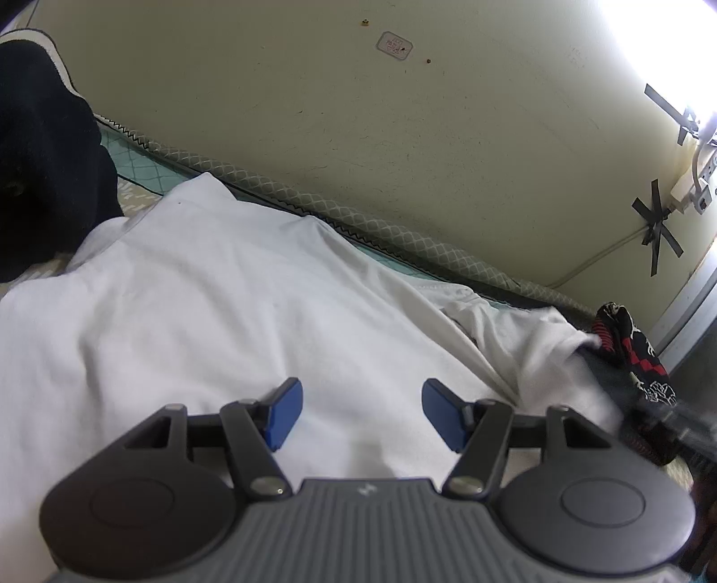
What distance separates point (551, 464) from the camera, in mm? 63
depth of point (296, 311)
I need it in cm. 20.0
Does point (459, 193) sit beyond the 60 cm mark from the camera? nope
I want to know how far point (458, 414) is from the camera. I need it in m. 0.110
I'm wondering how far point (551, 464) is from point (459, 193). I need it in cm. 39.0
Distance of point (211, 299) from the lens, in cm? 17.1
